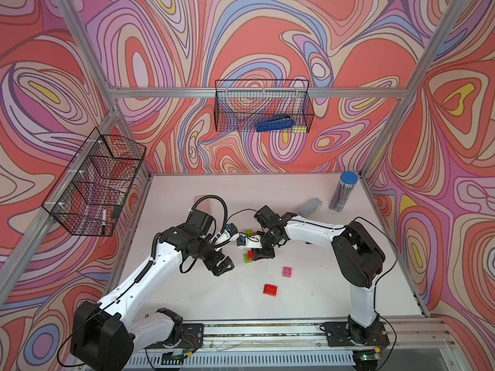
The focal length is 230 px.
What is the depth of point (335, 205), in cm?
103.9
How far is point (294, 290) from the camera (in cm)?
85.0
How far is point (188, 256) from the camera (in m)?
0.578
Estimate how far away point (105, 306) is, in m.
0.410
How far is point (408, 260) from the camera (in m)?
0.936
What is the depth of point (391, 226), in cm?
104.7
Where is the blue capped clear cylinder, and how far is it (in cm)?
(348, 180), 92.7 cm
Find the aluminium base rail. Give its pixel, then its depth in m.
(287, 346), 0.739 m
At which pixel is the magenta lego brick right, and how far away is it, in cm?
(287, 271), 87.3 cm
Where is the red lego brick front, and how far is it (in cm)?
(272, 290), 83.1 cm
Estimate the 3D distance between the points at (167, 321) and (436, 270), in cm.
90.5
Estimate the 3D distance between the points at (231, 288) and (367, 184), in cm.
91.5
